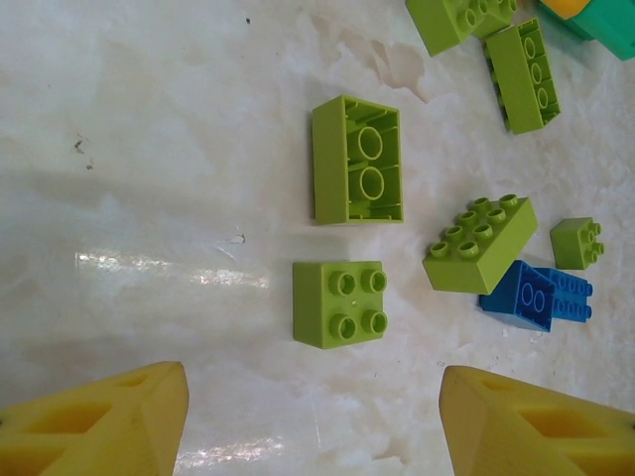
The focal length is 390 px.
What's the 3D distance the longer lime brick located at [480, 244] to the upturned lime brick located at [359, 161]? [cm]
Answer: Approximately 8.0 centimetres.
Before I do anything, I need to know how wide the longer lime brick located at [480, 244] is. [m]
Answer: Approximately 0.034 metres.
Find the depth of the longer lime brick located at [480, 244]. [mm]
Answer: Approximately 192 millimetres.
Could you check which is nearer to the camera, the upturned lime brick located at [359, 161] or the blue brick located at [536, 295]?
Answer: The upturned lime brick.
